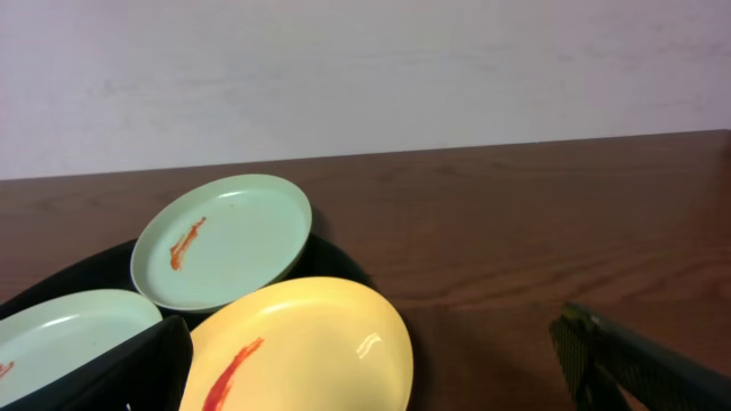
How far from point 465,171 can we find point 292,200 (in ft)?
0.874

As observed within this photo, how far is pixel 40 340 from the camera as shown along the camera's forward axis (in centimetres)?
31.2

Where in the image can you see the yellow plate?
[308, 341]

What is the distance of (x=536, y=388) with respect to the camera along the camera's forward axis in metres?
0.255

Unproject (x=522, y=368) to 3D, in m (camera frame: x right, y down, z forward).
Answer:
(0.117, 0.120, 0.269)

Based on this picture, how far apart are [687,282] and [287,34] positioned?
0.533 m

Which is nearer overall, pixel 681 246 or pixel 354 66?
pixel 681 246

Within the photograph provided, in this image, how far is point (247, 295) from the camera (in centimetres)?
30.0

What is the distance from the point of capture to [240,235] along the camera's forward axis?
0.392 m

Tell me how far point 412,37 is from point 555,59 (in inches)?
8.40

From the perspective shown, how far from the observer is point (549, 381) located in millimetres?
258

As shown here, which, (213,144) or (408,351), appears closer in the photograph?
(408,351)

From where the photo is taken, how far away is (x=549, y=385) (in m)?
0.255

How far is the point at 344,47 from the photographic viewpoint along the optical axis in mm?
527

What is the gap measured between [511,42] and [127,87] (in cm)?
57.1

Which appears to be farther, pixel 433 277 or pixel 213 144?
pixel 213 144

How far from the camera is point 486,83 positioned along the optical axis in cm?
55.6

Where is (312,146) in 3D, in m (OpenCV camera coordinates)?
(-0.081, -0.094, 0.606)
